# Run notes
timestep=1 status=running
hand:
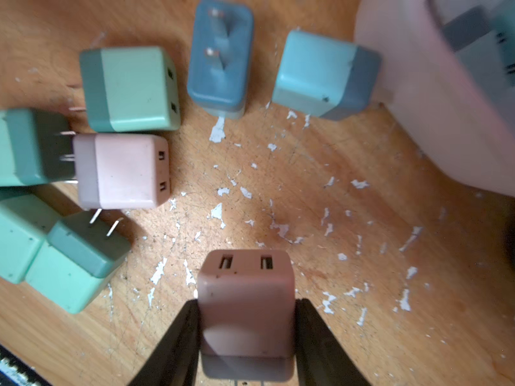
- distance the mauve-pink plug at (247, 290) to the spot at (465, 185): 17 cm
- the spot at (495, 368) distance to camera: 18 cm
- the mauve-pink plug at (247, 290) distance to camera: 8 cm
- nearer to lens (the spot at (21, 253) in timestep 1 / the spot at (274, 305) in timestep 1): the spot at (274, 305) in timestep 1
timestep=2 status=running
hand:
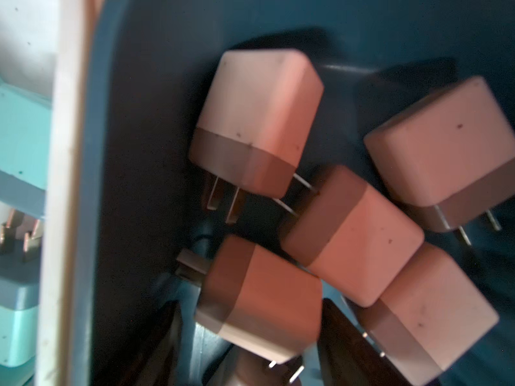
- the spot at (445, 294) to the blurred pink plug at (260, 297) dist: 8 cm
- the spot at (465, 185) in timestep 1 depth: 15 cm
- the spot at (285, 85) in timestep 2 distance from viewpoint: 7 cm
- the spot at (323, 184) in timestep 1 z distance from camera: 15 cm
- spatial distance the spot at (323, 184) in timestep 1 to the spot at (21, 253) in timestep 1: 19 cm
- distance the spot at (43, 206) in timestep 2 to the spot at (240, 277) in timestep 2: 9 cm
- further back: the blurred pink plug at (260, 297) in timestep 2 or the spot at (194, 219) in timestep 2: the spot at (194, 219) in timestep 2
